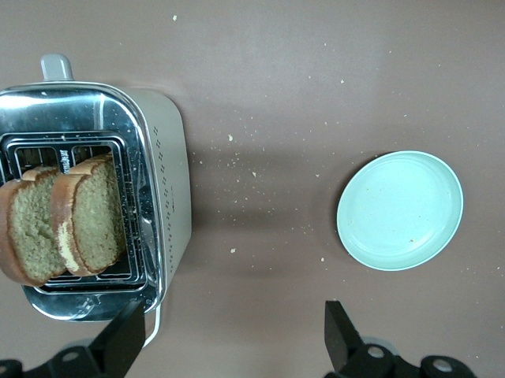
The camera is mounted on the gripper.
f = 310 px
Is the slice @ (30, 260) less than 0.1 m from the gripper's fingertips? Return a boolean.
False
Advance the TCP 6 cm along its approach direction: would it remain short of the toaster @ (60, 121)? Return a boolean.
True
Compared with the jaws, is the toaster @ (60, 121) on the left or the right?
For the toaster @ (60, 121), it's left.
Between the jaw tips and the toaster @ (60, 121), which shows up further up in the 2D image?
In the 2D image, the toaster @ (60, 121) appears further up.
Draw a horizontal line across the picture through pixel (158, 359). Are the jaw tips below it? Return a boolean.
False.
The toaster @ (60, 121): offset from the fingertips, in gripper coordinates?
Move 0.162 m left, 0.115 m up and 0.115 m forward.
